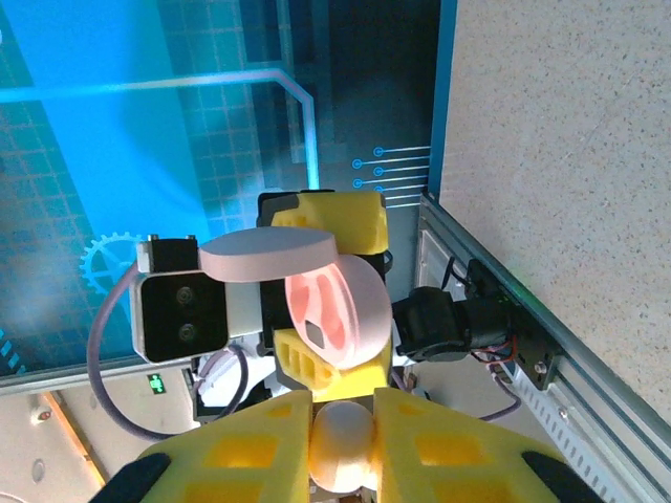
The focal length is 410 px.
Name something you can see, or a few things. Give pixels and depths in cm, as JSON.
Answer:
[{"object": "earbud", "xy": [344, 445], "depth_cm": 8.3}, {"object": "case", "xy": [341, 309], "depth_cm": 13.0}]

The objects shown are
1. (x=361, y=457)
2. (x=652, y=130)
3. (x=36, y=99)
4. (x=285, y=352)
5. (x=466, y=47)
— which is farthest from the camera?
(x=36, y=99)

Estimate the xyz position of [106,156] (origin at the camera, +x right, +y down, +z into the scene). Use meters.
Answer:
(-0.369, -0.158, 0.651)

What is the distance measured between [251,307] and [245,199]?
0.53m

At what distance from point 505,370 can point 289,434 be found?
56.9cm

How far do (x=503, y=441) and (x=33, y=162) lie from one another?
2.565 ft

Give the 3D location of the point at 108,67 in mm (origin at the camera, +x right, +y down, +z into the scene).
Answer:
(-332, -273, 589)

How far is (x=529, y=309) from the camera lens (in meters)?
0.49

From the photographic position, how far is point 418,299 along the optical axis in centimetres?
50.8

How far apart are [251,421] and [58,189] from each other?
2.458 ft

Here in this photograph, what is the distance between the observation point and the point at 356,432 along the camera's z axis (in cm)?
8.5

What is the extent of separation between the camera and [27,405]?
1.31m

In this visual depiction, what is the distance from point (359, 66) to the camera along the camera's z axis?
65.3 cm

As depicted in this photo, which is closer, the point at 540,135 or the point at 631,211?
the point at 631,211

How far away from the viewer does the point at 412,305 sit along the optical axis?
1.659 feet

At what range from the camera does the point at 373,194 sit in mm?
167

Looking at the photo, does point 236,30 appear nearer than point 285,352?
No

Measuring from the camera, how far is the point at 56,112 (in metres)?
0.61
